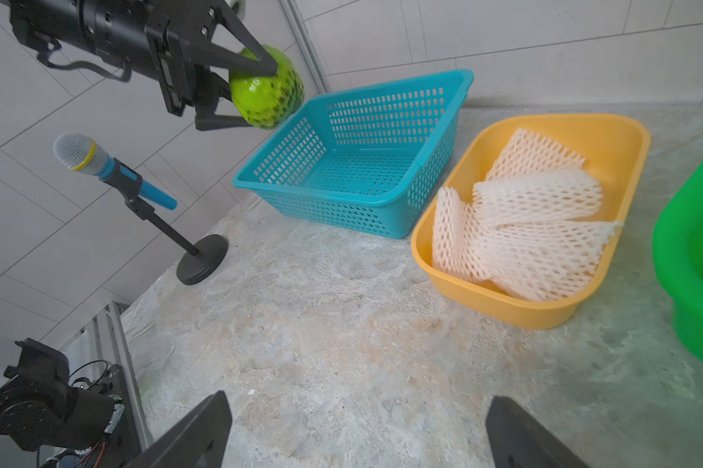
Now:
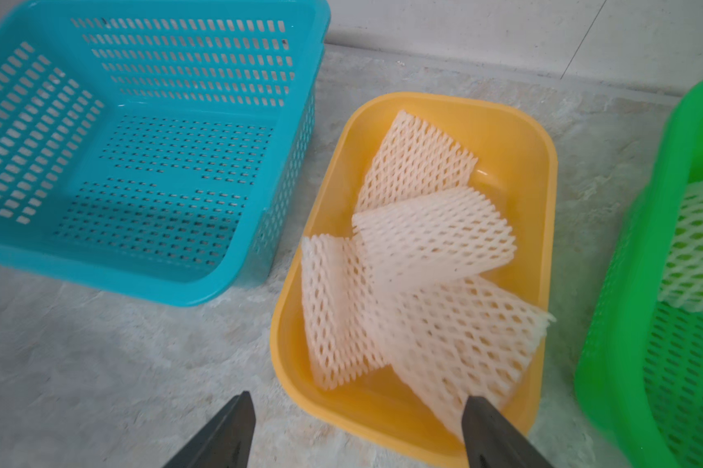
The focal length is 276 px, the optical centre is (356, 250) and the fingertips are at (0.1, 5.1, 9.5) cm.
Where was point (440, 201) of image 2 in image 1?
[543, 174]
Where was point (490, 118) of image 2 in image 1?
[596, 125]
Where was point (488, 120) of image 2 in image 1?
[593, 127]
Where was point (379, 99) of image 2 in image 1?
[502, 121]
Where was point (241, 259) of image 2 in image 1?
[397, 196]
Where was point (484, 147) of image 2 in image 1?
[591, 148]
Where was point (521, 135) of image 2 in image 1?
[623, 134]
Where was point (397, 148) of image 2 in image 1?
[514, 153]
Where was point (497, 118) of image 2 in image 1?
[600, 123]
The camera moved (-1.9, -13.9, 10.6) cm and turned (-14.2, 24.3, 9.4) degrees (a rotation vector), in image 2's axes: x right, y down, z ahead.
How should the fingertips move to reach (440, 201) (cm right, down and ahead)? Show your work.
Same point in image 1: (543, 174)
Lens distortion: small
Corrected for the turn = (543, 174) rotated by (14.2, -24.3, -9.4) degrees = (396, 93)
Disparity in y = 93 − 201 = -108 px
Pixels from centre = 93 − 250 = -157 px
Depth = (focal length × move down − pixels from centre × move ahead) ÷ disparity = (276 × (-13.9) − (-157) × 10.6) ÷ (-108) = (-3836.4 − (-1664.2)) ÷ (-108) = -2172.2 ÷ (-108) = 20.1 cm
Right of the camera ≈ 6.2 cm
Down from the camera ≈ -3.4 cm
Offset = (right, down, depth) − fingertips = (6.2, -3.4, 20.1) − (0.1, 5.1, 9.5) = (6.1, -8.5, 10.6) cm
Between the fingers? no
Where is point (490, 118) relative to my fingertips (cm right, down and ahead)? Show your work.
Same point in image 1: (596, 125)
Lens distortion: small
Corrected for the turn = (596, 125) rotated by (14.2, -24.3, -9.4) degrees = (434, 44)
Disparity in y = 44 − 118 = -74 px
Pixels from centre = 44 − 250 = -206 px
Depth = (focal length × move down − pixels from centre × move ahead) ÷ disparity = (276 × (-13.9) − (-206) × 10.6) ÷ (-74) = (-3836.4 − (-2183.6)) ÷ (-74) = -1652.8 ÷ (-74) = 22.3 cm
Right of the camera ≈ 10.9 cm
Down from the camera ≈ -10.1 cm
Offset = (right, down, depth) − fingertips = (10.9, -10.1, 22.3) − (0.1, 5.1, 9.5) = (10.8, -15.2, 12.8) cm
Between the fingers? no
